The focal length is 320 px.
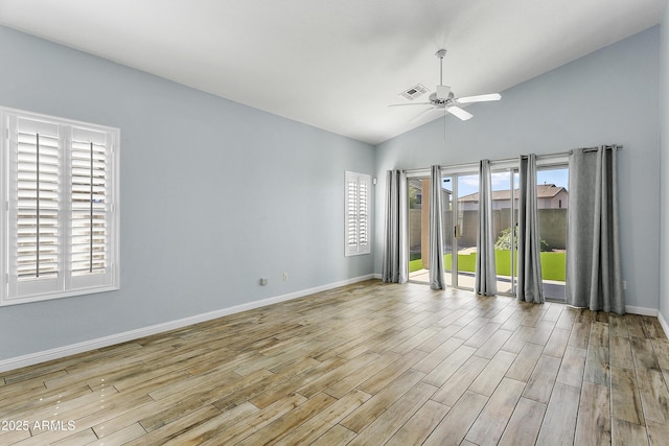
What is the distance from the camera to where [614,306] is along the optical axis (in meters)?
4.56

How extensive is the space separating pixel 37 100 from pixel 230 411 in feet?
10.7

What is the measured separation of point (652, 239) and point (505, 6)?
147 inches

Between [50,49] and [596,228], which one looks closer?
[50,49]

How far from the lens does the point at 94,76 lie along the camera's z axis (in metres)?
3.29

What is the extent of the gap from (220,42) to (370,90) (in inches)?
88.2

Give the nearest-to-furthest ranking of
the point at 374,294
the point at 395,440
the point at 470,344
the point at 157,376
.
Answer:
1. the point at 395,440
2. the point at 157,376
3. the point at 470,344
4. the point at 374,294

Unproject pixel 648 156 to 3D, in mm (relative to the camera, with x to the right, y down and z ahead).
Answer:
(4306, -917, 4418)

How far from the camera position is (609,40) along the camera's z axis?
453 centimetres

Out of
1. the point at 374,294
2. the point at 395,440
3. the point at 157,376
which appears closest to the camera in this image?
the point at 395,440

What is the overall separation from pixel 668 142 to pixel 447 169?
302 cm

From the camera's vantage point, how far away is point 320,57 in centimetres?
373

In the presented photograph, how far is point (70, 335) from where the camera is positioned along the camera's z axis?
315 cm

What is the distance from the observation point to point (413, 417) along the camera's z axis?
2166mm

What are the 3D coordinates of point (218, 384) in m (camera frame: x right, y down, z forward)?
(-0.93, 1.31, 2.61)

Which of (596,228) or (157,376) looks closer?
(157,376)

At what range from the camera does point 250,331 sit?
3.84 meters

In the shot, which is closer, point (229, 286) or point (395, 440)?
point (395, 440)

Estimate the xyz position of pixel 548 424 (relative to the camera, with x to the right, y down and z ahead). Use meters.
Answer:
(1.39, 1.31, 2.09)

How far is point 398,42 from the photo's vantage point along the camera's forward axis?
143 inches

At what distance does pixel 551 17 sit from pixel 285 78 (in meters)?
3.15

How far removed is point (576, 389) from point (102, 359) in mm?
4138

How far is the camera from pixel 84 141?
10.6 ft
